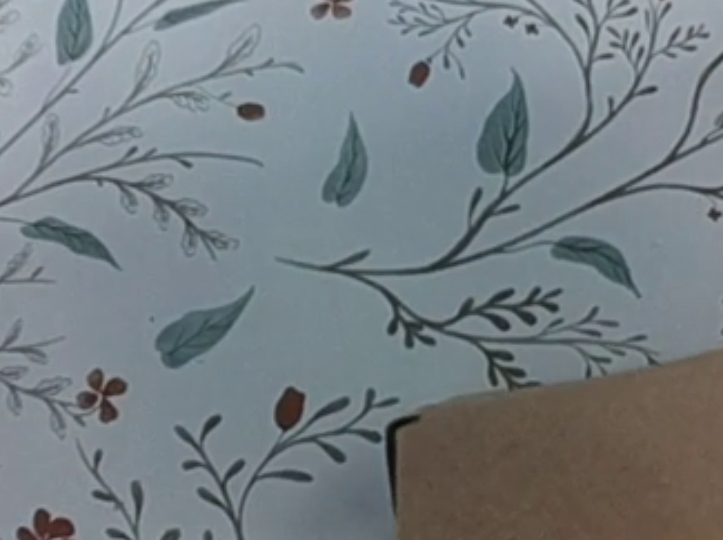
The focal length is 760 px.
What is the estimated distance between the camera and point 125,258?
0.211 metres

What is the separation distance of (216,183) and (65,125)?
55 millimetres

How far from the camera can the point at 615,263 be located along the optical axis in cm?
19.9

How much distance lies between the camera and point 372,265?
205 millimetres

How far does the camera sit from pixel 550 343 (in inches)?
7.76

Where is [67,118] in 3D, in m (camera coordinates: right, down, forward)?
(-0.091, -0.046, 0.220)

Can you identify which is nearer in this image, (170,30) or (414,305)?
(414,305)

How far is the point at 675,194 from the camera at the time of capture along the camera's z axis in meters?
0.201

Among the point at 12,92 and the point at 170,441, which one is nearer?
the point at 170,441

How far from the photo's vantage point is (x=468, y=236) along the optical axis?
0.204 meters

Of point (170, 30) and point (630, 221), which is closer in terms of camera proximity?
point (630, 221)

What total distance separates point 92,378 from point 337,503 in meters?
0.077

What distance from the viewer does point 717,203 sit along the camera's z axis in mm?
200

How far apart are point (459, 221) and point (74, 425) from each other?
4.84 inches

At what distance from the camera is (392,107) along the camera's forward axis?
0.696ft

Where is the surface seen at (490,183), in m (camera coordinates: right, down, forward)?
(0.035, -0.024, 0.206)

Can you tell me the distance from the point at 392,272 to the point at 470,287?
21 millimetres

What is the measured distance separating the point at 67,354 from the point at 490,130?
136 mm

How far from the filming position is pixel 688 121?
205 millimetres

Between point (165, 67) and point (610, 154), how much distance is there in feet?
0.440

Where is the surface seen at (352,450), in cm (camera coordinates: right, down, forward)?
(-0.3, 4.7, 19.7)
